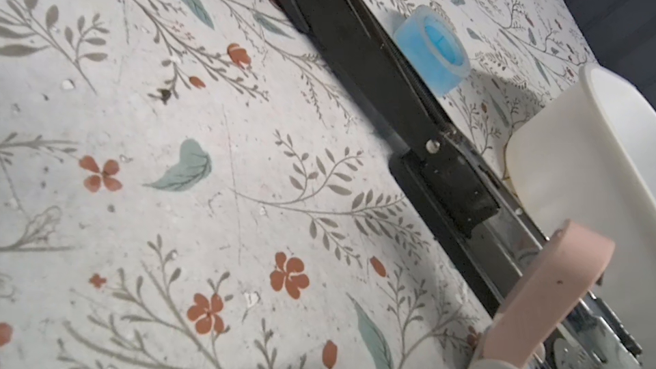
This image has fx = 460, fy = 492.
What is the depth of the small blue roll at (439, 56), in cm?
26.3
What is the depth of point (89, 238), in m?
0.13
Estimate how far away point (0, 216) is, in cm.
11.6
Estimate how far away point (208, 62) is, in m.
0.18
